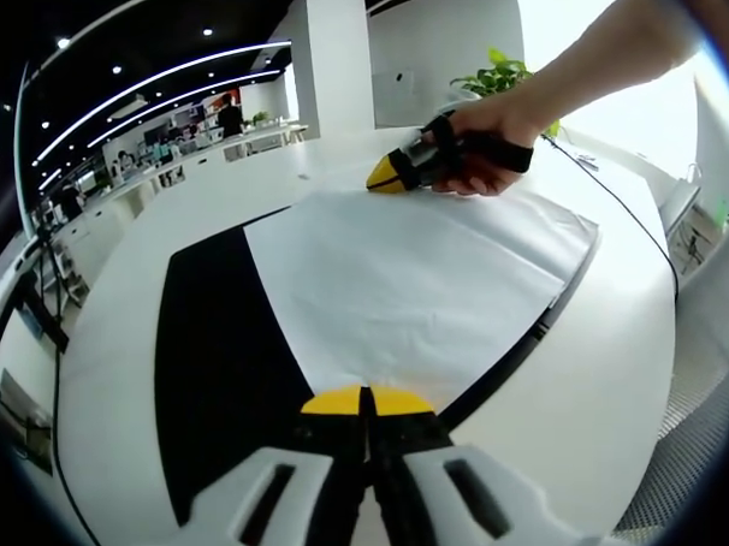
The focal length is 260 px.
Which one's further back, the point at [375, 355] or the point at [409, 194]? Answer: The point at [409, 194]
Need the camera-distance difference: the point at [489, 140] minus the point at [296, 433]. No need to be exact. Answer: 15 centimeters
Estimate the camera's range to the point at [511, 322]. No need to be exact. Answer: 14 centimeters
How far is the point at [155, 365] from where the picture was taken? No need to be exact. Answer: 14 centimeters
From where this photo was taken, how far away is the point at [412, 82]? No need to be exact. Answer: 255 centimeters
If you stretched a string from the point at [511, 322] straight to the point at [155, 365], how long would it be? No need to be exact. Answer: 26 centimeters
